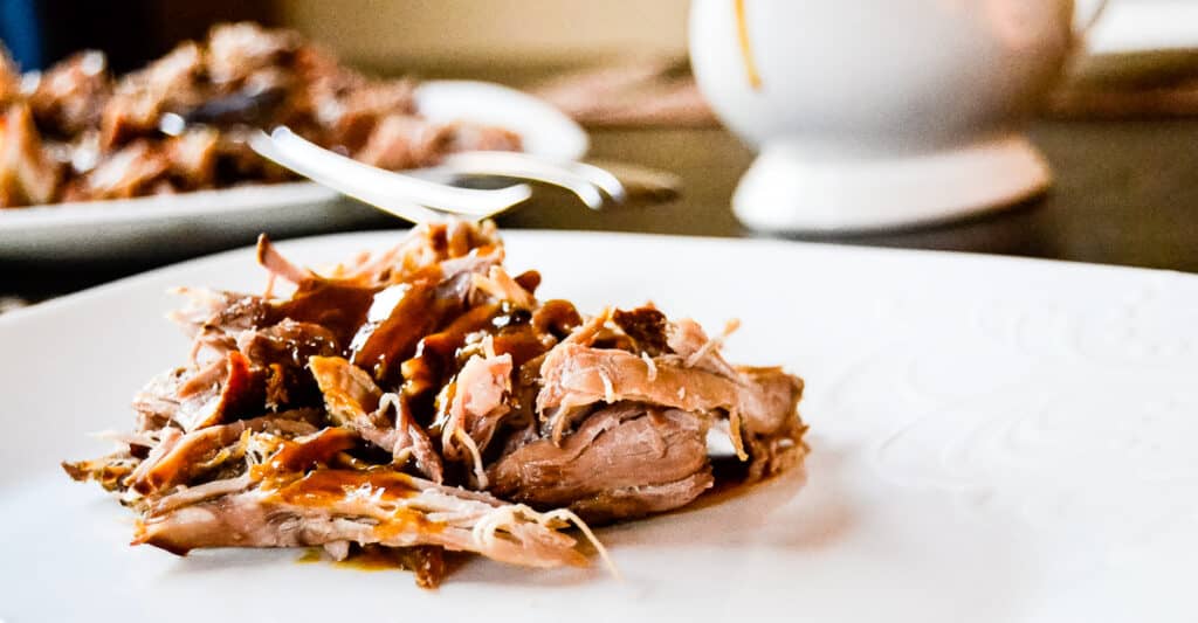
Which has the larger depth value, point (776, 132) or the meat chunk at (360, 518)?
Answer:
point (776, 132)
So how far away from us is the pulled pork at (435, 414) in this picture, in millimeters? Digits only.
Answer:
340
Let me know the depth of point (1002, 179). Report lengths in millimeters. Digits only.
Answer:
491
